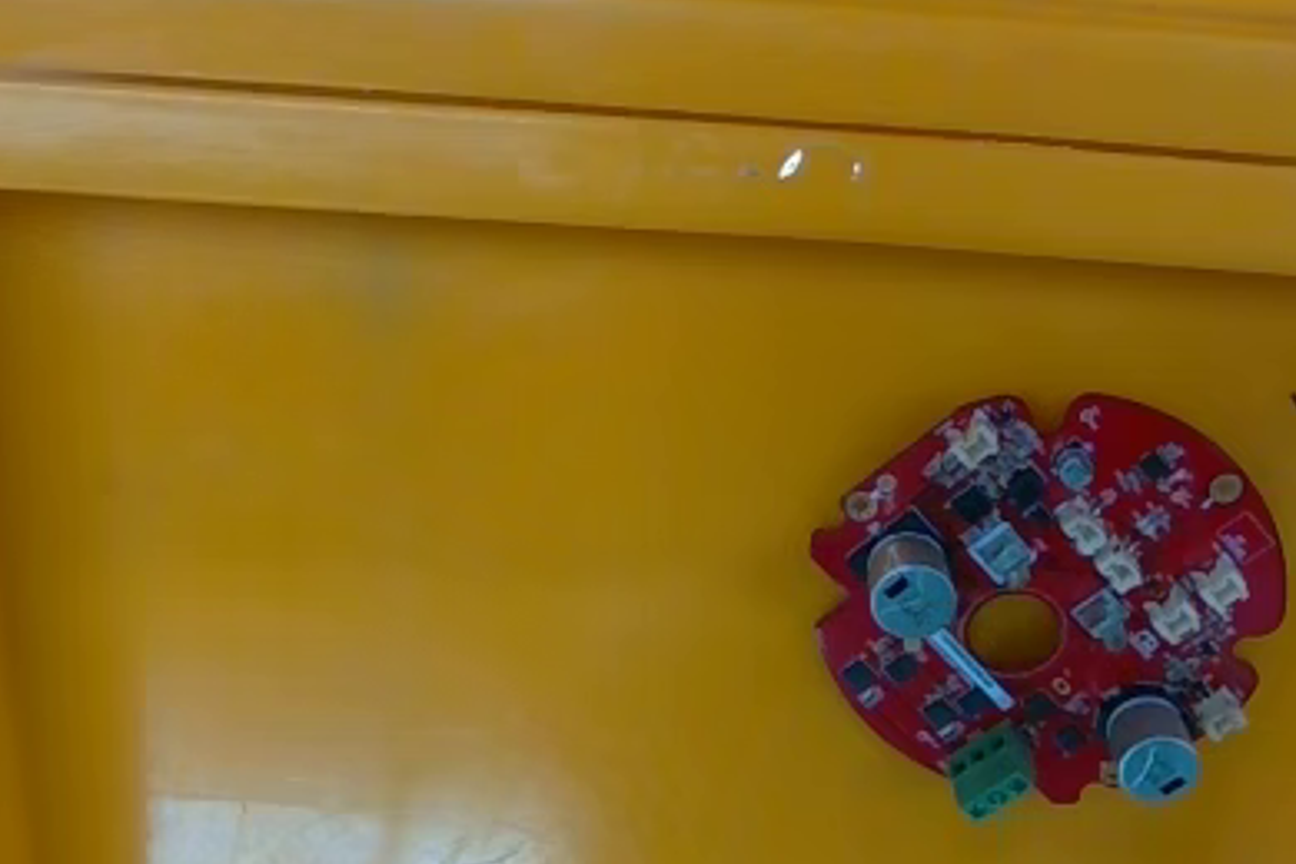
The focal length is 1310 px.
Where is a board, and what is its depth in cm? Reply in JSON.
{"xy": [1045, 596], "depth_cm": 26.0}
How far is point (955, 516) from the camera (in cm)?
25.4
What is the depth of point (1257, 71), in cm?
17.6
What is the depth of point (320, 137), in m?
0.17
